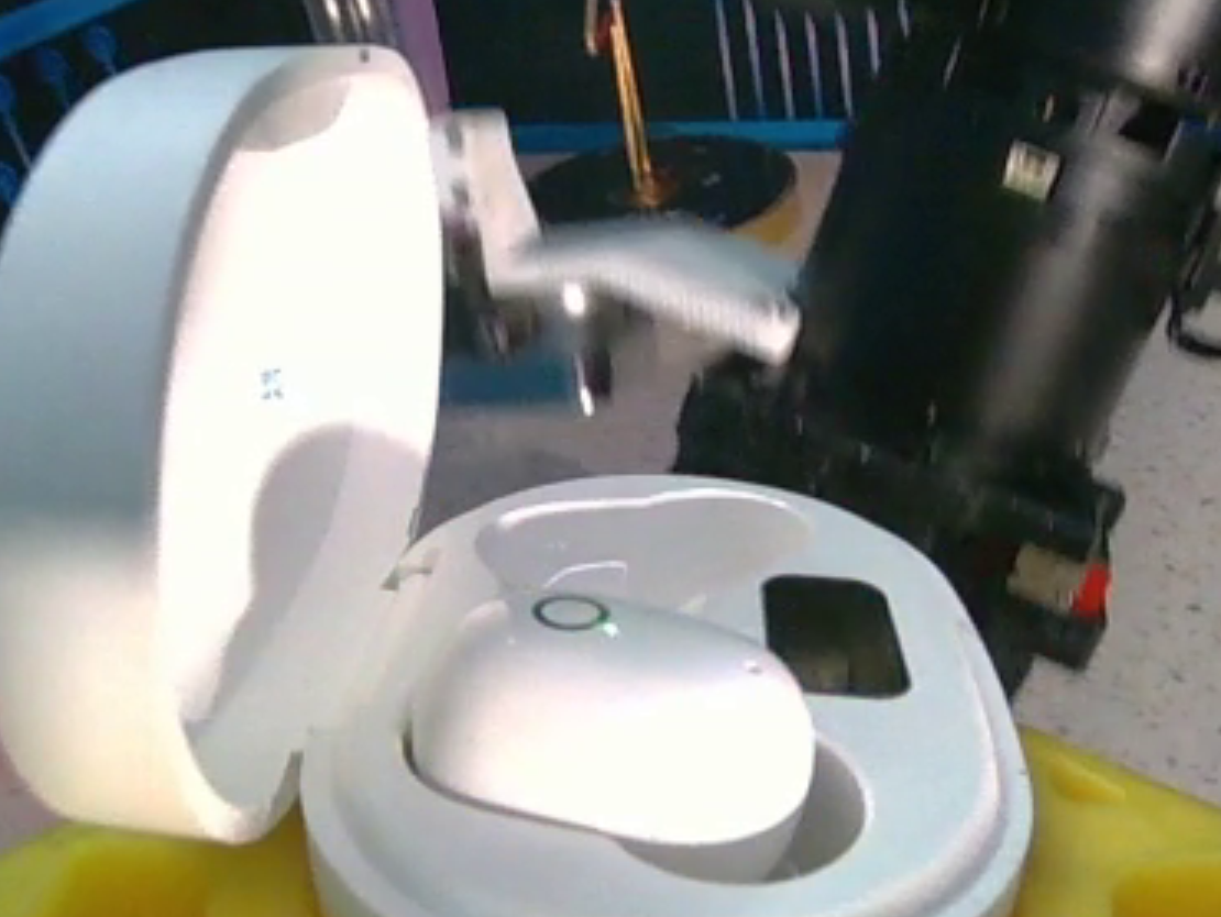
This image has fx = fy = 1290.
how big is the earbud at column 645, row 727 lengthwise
20 mm
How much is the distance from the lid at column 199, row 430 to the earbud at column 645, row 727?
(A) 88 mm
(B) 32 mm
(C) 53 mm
(B)
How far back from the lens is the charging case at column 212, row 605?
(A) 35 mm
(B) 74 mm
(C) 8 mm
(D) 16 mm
(B)
